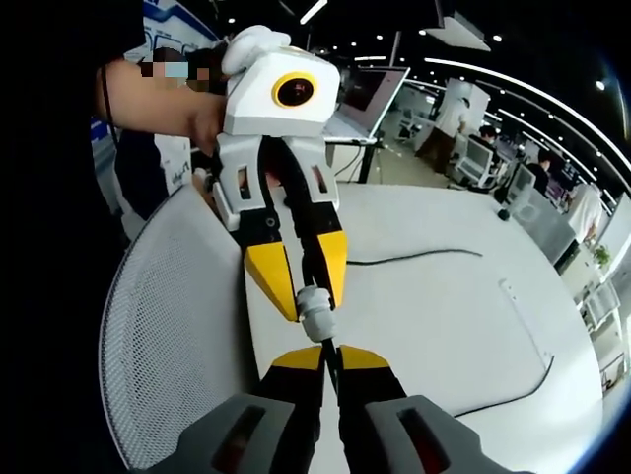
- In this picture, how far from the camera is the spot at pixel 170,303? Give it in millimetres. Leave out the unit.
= 191
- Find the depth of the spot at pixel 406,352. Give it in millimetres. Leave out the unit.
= 267
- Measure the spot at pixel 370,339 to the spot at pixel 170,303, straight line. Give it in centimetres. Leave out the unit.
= 27.2
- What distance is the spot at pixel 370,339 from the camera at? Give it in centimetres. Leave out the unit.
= 27.9
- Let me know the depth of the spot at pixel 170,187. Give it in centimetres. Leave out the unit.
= 54.8
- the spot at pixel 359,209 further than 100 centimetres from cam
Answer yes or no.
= No
